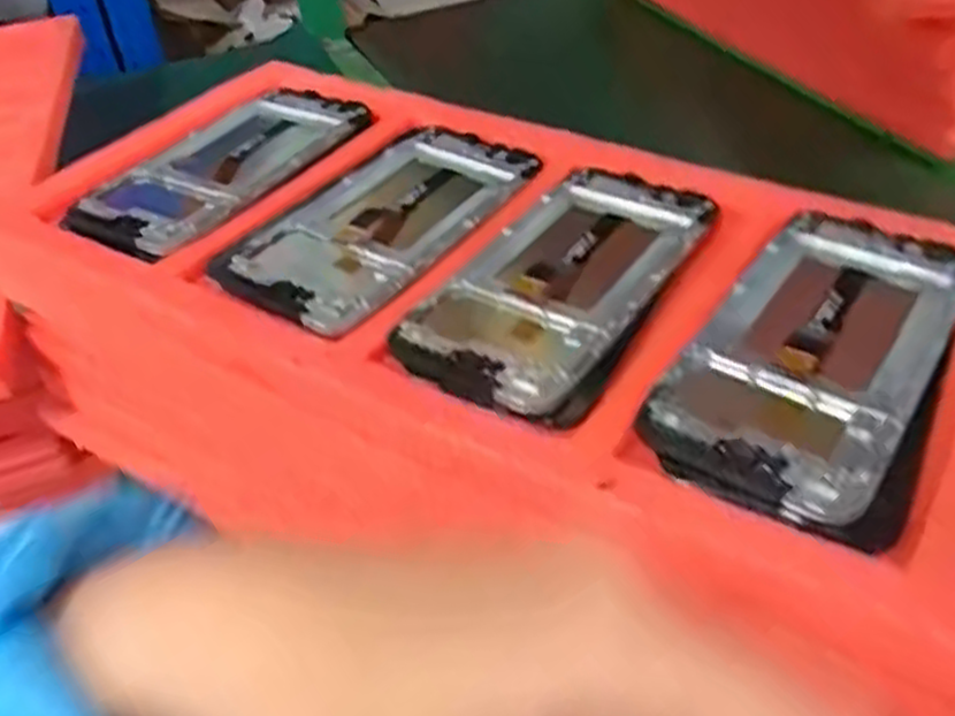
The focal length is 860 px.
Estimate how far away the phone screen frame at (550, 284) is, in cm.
35.1
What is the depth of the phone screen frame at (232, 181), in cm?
44.3
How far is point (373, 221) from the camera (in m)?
0.39
